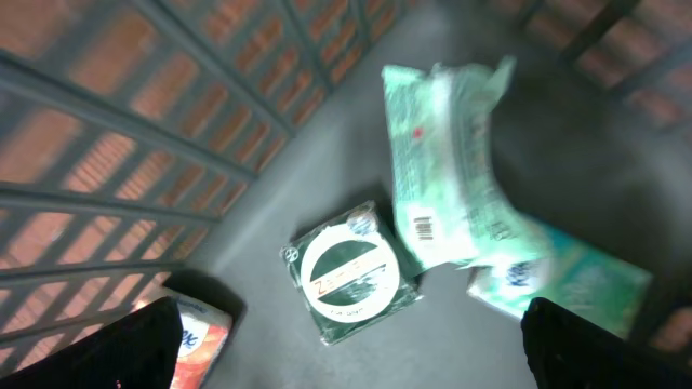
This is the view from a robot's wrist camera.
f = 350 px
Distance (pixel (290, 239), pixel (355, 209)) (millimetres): 52
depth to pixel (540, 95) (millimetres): 219
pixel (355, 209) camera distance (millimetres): 208
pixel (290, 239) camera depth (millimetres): 231
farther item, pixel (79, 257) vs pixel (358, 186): pixel (358, 186)
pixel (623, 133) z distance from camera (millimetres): 211
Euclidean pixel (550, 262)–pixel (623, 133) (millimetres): 99
